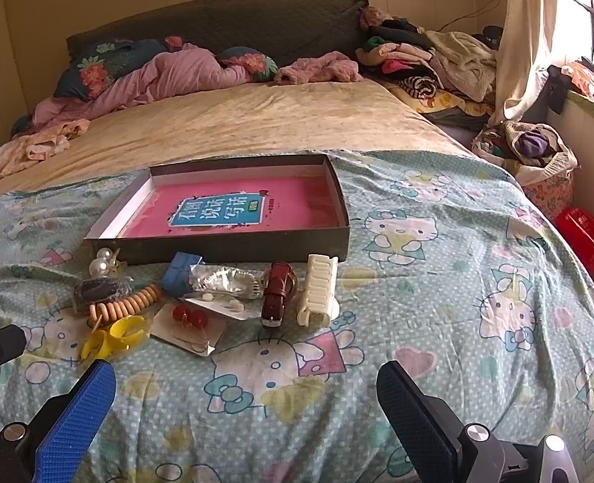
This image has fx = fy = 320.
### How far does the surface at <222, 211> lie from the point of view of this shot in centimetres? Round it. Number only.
42

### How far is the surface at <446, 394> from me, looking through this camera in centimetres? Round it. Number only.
21

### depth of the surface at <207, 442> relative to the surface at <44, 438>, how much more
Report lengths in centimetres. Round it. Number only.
14

